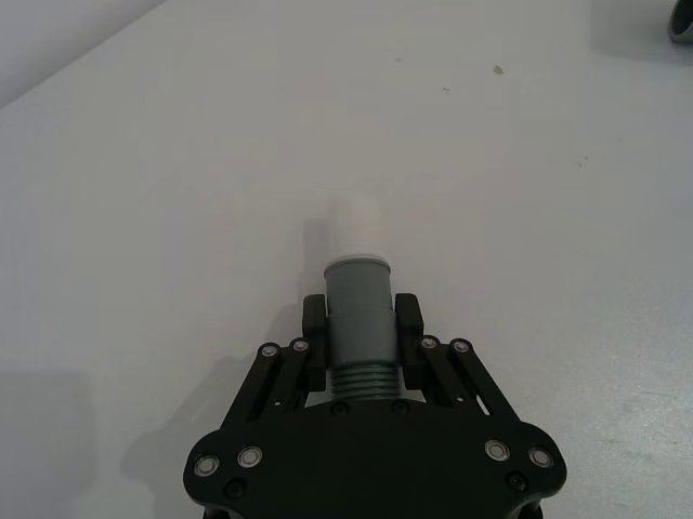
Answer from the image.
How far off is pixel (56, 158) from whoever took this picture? 23.1 centimetres
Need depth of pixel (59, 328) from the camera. 18.5 centimetres
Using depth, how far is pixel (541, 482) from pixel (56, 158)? 26.5 centimetres
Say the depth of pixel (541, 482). 9.2 centimetres
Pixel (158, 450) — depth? 16.1 centimetres
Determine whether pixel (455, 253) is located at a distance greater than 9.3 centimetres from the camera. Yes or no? Yes
